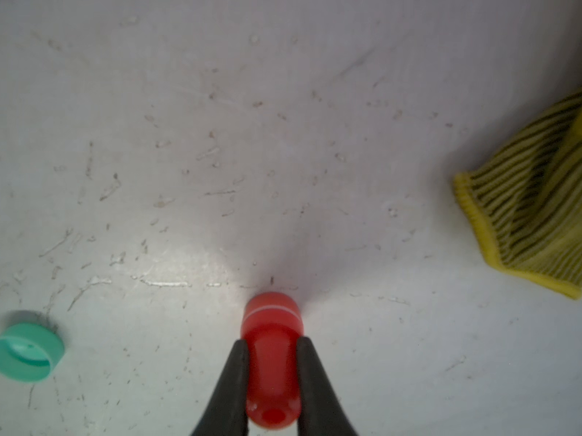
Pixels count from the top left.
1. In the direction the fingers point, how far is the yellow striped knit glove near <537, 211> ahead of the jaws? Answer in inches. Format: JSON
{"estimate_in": 0.4}
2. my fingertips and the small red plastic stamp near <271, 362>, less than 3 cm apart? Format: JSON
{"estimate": true}
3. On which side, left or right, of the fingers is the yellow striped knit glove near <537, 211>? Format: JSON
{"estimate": "right"}
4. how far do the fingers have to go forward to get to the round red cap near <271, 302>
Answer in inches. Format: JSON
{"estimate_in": 0.5}
